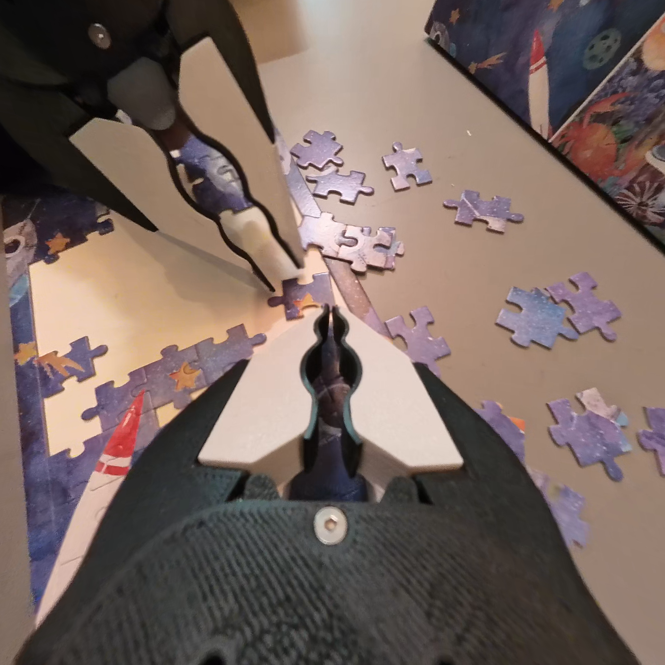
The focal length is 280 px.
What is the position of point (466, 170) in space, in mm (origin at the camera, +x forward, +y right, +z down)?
(197, 95, -114)

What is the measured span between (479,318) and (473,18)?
229 mm

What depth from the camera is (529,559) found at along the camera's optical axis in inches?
1.93

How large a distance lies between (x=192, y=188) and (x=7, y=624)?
10.37 inches

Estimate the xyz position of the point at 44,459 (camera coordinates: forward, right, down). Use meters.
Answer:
(0.156, -0.161, 0.071)

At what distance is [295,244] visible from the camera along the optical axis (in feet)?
0.52

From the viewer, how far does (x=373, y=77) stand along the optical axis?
0.23 metres

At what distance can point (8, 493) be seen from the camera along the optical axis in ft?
0.50

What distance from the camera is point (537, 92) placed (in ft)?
0.63

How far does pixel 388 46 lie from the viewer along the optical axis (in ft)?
0.79

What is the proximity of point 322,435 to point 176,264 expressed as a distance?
0.486 feet

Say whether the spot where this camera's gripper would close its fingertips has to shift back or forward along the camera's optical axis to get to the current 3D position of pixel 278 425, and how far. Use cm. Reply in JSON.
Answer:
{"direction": "back", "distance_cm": 8.0}

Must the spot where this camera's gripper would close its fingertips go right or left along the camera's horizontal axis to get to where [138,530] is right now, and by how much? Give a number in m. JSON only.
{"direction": "left", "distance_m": 0.036}

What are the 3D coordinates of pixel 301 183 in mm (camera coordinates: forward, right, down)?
(203, -22, -109)

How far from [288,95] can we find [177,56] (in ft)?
0.49

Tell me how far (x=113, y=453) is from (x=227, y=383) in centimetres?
12.4

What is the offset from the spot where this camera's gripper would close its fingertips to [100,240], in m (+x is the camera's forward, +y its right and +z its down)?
(0.046, -0.165, -0.051)

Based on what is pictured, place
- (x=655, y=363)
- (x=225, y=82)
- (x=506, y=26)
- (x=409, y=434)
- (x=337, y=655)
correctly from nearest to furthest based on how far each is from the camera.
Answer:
1. (x=337, y=655)
2. (x=409, y=434)
3. (x=225, y=82)
4. (x=655, y=363)
5. (x=506, y=26)

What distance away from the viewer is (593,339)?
157mm

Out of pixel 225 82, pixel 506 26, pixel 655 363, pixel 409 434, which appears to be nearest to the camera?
pixel 409 434

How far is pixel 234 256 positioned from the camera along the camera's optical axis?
5.76 inches

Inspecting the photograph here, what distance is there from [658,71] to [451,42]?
0.14 meters

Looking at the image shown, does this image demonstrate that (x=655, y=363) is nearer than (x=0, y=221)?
Yes

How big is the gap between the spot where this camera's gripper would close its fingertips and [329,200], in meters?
0.09

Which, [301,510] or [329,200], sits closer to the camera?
[301,510]

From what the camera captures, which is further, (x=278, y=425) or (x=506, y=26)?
(x=506, y=26)

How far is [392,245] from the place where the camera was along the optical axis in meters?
0.18
